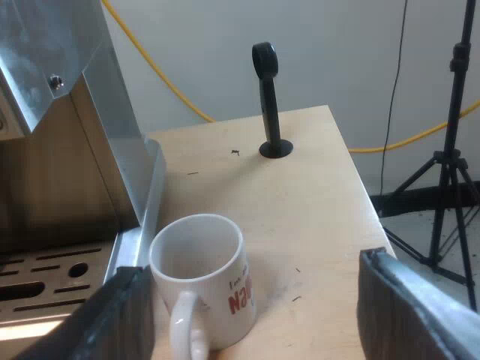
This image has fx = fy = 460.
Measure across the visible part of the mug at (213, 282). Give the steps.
Actual size ≈ 7.8 cm
Opposite edges: (161, 296), (249, 274)
Size in the image = √((249 - 161)² + (296 - 274)²) = 91 px
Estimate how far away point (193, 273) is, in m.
0.449
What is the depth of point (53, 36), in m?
0.354
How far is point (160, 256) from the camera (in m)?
0.405
